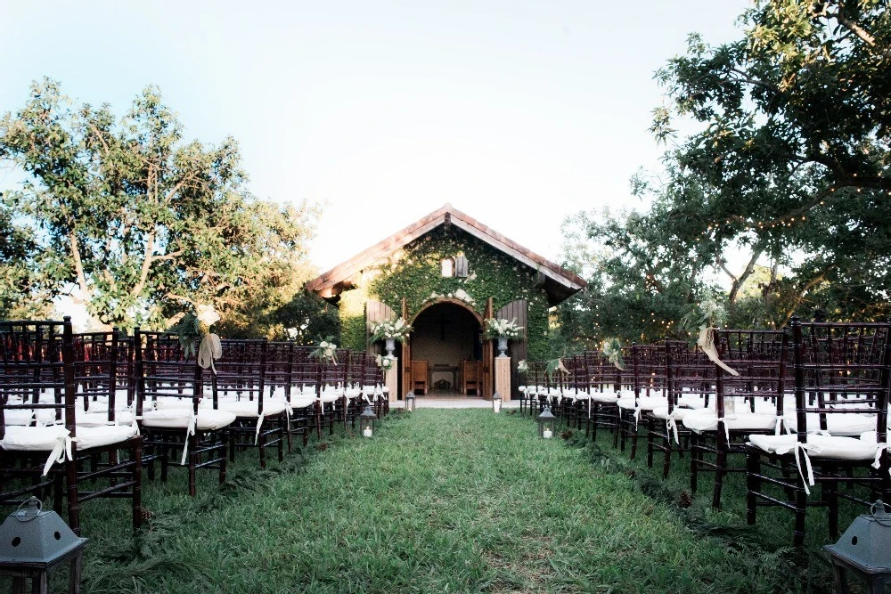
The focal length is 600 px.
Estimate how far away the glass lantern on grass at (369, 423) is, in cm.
720.7
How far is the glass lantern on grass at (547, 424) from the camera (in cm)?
703.5
